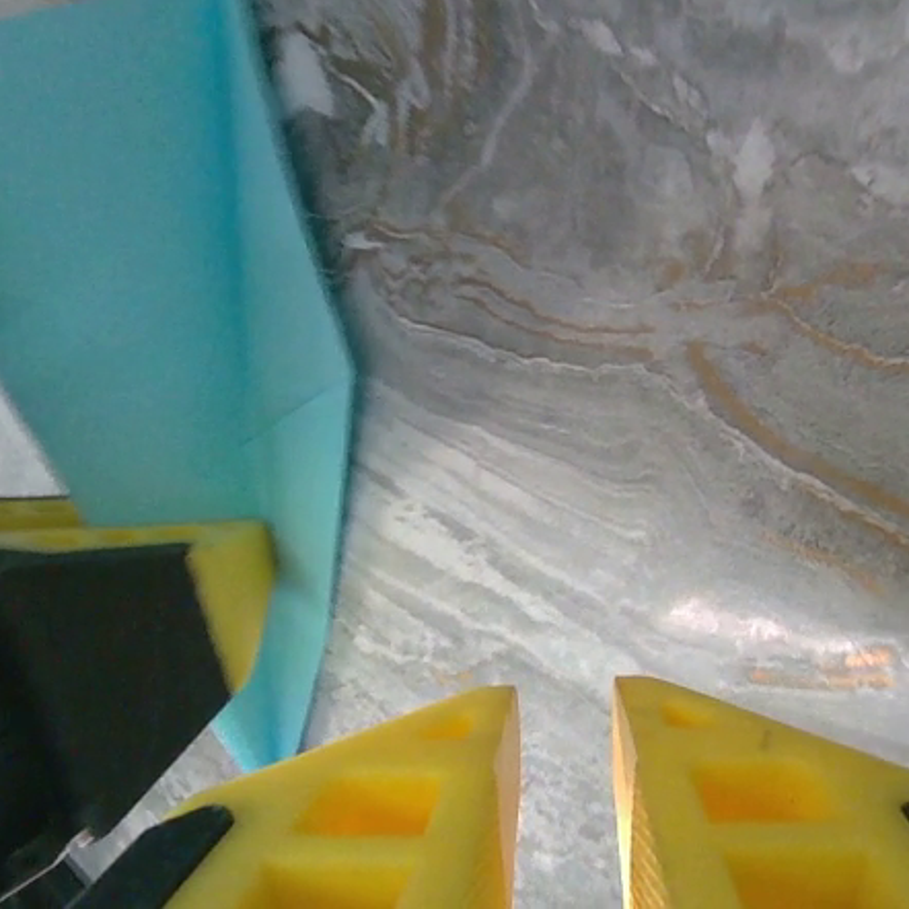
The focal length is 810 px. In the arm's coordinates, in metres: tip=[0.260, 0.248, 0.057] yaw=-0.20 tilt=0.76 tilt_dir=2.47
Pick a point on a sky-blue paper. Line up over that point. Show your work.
Sky-blue paper: at (99, 208)
Spot straight below the gripper: (728, 620)
Gap right in the image ≈ -0.118 m
Gap up in the image ≈ 0.071 m
Image right, in the arm's axes = (cos(yaw), sin(yaw)) = (cos(-0.20), sin(-0.20)) = (0.980, -0.199)
Image up, in the arm's axes = (-sin(yaw), cos(yaw)) = (0.199, 0.980)
Move = gap right · image right + gap up · image up = -0.118 · (0.980, -0.199) + 0.071 · (0.199, 0.980) = (-0.102, 0.093) m
Target = tip + move = (0.260, 0.248) + (-0.102, 0.093) = (0.158, 0.341) m
Length of the move = √((-0.102)² + 0.093²) = 0.138 m
Already lined up (within 0.02 m)? 0.138 ≥ 0.02, so no
